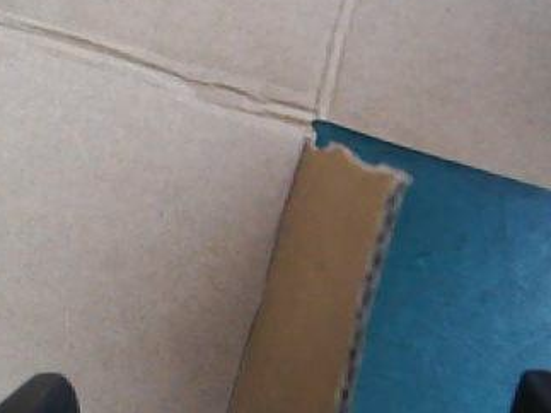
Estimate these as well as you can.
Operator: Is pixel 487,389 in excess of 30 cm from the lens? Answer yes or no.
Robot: no
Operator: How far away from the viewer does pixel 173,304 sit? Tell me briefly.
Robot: The depth of pixel 173,304 is 19.1 cm.
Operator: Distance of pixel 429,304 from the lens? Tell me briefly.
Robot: Pixel 429,304 sits 18.5 cm from the camera.
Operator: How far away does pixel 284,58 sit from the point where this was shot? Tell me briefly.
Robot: Pixel 284,58 appears at a camera distance of 17.7 cm.
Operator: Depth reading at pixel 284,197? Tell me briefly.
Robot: The camera sees pixel 284,197 at a depth of 18.3 cm.
